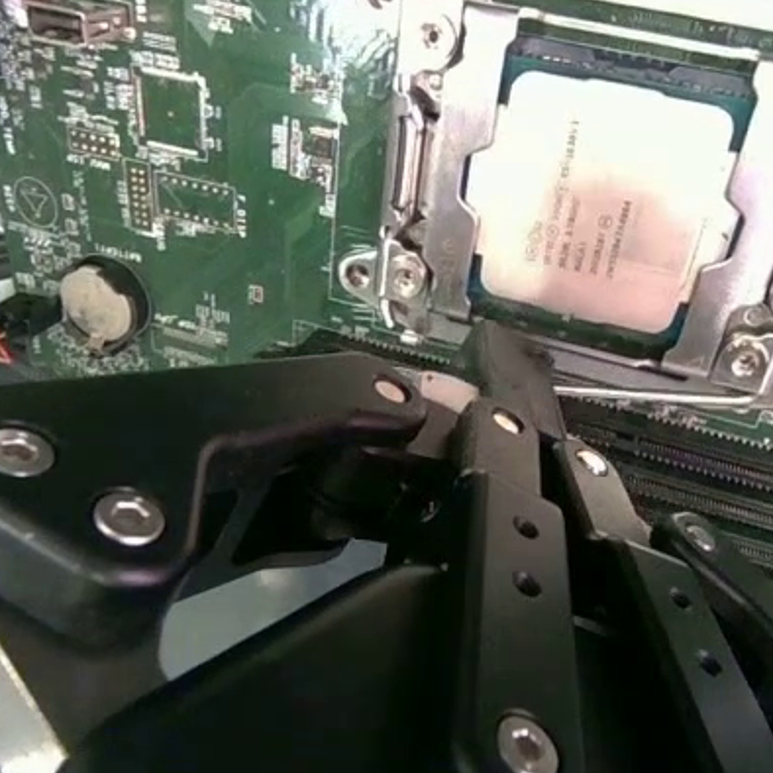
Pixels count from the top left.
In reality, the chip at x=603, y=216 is 49mm wide.
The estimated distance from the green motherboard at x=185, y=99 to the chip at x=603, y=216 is 92mm.
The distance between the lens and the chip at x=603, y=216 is 143mm.
